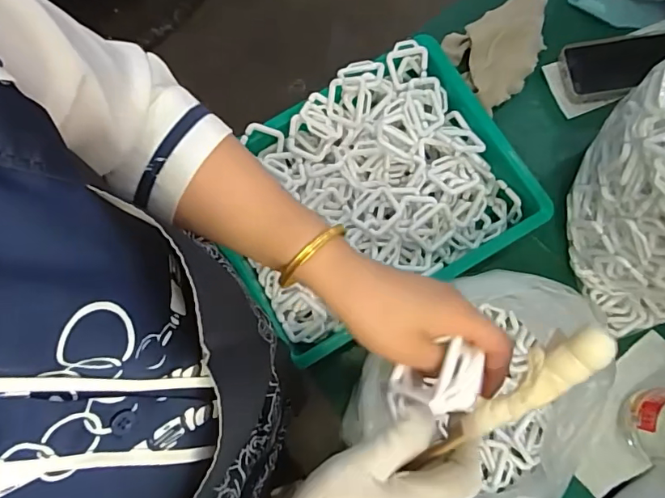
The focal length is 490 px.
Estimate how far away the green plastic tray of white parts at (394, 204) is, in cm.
56.1
